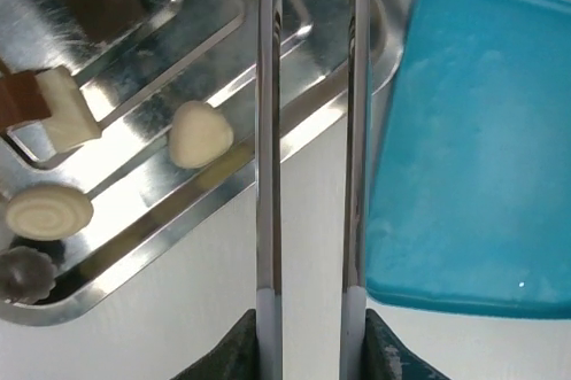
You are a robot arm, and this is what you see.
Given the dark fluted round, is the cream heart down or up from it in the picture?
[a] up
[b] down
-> a
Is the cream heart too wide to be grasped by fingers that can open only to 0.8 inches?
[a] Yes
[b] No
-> a
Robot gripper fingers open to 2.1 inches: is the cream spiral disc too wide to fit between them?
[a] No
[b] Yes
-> a
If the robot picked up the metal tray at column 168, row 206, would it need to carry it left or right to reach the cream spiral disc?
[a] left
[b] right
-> a
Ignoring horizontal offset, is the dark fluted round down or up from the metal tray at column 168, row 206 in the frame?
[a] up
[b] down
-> b
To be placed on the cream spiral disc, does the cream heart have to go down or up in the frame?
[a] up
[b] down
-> b
